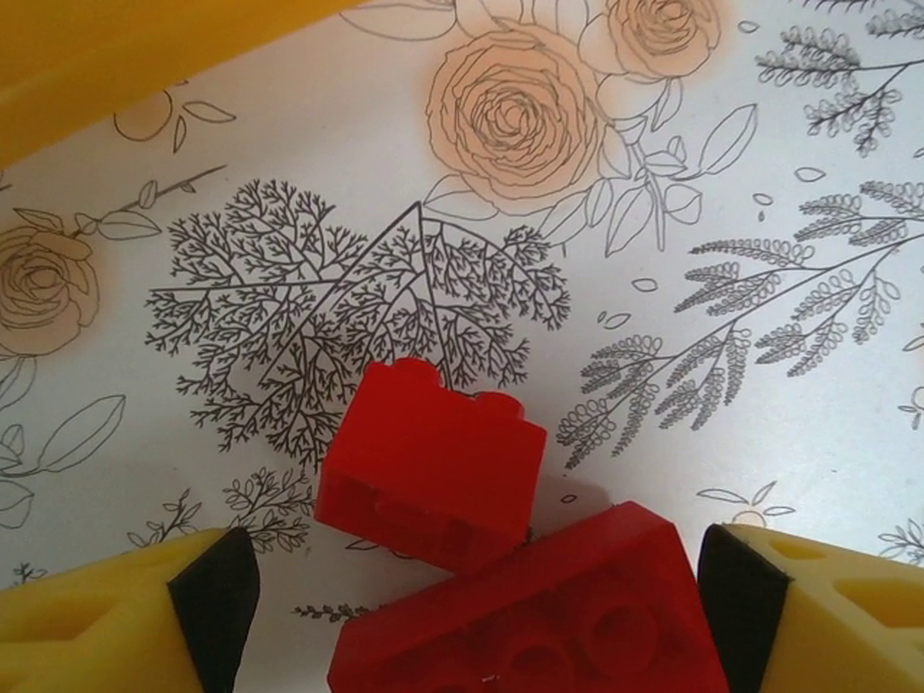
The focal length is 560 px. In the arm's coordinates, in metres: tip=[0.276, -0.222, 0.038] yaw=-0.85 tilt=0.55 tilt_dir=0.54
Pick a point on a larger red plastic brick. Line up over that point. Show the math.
Larger red plastic brick: pixel (534, 628)
Where the gripper would land: (474, 546)
Error right in the picture ≈ 0.010 m
Error up in the picture ≈ -0.014 m
Picture right, in the arm's axes = (cos(yaw), sin(yaw)) = (cos(-0.85), sin(-0.85)) = (0.660, -0.751)
Picture up, in the arm's axes = (-sin(yaw), cos(yaw)) = (0.751, 0.660)
Move = error right × picture right + error up × picture up = 0.010 × (0.660, -0.751) + (-0.014) × (0.751, 0.660) = (-0.004, -0.017) m
Goal = tip + move = (0.276, -0.222) + (-0.004, -0.017) = (0.272, -0.239) m
Distance to move = √((-0.004)² + (-0.017)²) = 0.017 m
Lined up before moving (within 0.02 m)? 0.017 < 0.02, so yes
